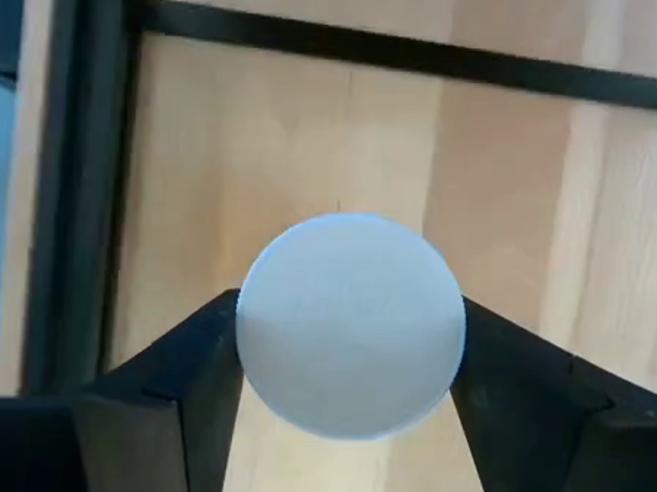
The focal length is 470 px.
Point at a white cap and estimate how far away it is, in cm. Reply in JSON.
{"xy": [352, 301], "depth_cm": 9.3}
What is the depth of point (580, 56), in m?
0.16
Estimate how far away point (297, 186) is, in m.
0.16
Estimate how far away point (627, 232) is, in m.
0.17
